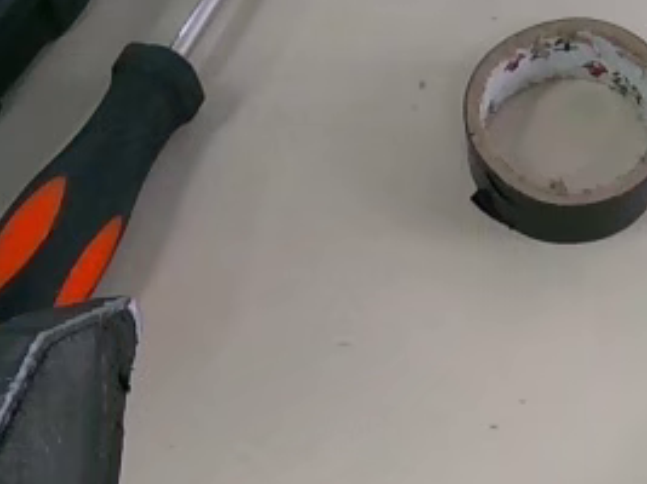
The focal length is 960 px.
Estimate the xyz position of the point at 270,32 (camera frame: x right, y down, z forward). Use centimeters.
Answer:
(-1.4, -5.6, 26.6)

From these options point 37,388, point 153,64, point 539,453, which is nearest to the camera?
point 37,388

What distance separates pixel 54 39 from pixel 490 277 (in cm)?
13.9

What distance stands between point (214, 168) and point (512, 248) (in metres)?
0.078

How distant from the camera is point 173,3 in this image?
27.6cm

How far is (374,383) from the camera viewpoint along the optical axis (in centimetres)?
21.5

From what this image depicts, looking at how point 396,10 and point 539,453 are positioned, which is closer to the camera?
point 539,453

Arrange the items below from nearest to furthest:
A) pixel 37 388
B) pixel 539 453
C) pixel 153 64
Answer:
pixel 37 388 → pixel 539 453 → pixel 153 64

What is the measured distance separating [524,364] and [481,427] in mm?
18

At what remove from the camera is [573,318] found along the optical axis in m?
0.214

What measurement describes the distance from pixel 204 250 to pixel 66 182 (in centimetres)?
3.6

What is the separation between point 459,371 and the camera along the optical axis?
21.3 cm

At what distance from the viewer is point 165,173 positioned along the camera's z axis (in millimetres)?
250

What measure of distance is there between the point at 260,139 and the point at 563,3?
88 mm

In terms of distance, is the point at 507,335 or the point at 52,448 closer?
the point at 52,448

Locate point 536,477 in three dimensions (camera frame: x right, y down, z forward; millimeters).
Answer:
(45, 50, 198)

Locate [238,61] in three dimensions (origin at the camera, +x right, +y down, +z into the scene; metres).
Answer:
(-0.022, -0.048, 0.263)

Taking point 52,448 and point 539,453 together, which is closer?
point 52,448

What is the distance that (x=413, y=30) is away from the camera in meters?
0.260

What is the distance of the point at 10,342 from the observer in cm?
8.1

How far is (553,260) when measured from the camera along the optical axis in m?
0.222

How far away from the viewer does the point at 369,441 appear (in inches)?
8.22

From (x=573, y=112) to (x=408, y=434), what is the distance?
0.283ft
